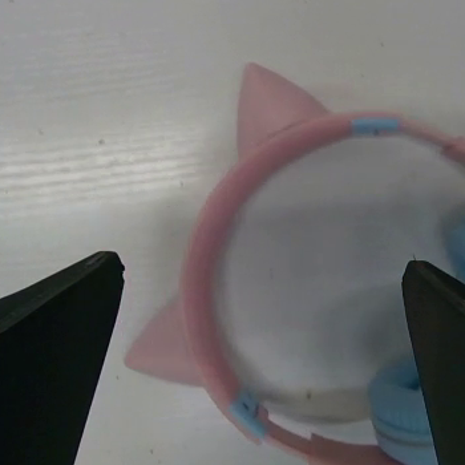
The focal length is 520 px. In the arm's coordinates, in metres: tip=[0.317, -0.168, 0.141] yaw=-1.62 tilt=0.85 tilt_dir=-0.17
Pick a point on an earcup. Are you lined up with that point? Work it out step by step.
Earcup: at (400, 416)
Spot straight below the gripper: (239, 232)
Gap right in the image ≈ 0.069 m
Gap up in the image ≈ -0.080 m
Image right, in the arm's axes = (cos(yaw), sin(yaw)) = (cos(-1.62), sin(-1.62)) = (-0.049, -0.999)
Image up, in the arm's axes = (-sin(yaw), cos(yaw)) = (0.999, -0.049)
Move = gap right · image right + gap up · image up = 0.069 · (-0.049, -0.999) + (-0.080) · (0.999, -0.049) = (-0.083, -0.065) m
New position = tip + move = (0.317, -0.168) + (-0.083, -0.065) = (0.234, -0.233) m
Distance to move = √((-0.083)² + (-0.065)²) = 0.105 m
Lined up (within 0.02 m)? 0.105 ≥ 0.02, so no
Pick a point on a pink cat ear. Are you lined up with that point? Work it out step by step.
Pink cat ear: at (273, 104)
Spot straight below the gripper: (239, 232)
Gap right in the image ≈ 0.017 m
Gap up in the image ≈ 0.067 m
Image right, in the arm's axes = (cos(yaw), sin(yaw)) = (cos(-1.62), sin(-1.62)) = (-0.049, -0.999)
Image up, in the arm's axes = (-sin(yaw), cos(yaw)) = (0.999, -0.049)
Move = gap right · image right + gap up · image up = 0.017 · (-0.049, -0.999) + 0.067 · (0.999, -0.049) = (0.066, -0.020) m
New position = tip + move = (0.317, -0.168) + (0.066, -0.020) = (0.383, -0.188) m
Distance to move = √(0.066² + (-0.020)²) = 0.069 m
Lined up (within 0.02 m)? 0.069 ≥ 0.02, so no
